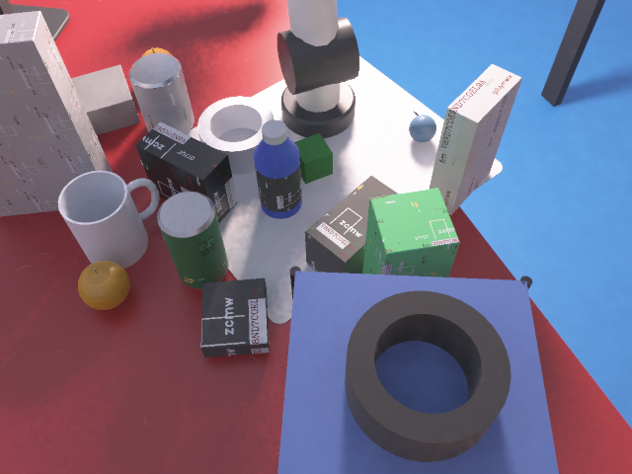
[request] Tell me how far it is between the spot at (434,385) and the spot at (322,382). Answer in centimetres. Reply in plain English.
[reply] My estimate is 8.7 cm.
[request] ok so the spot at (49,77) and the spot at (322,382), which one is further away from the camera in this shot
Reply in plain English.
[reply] The spot at (49,77) is farther.
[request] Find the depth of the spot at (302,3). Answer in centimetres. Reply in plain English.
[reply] Its depth is about 75.6 cm.
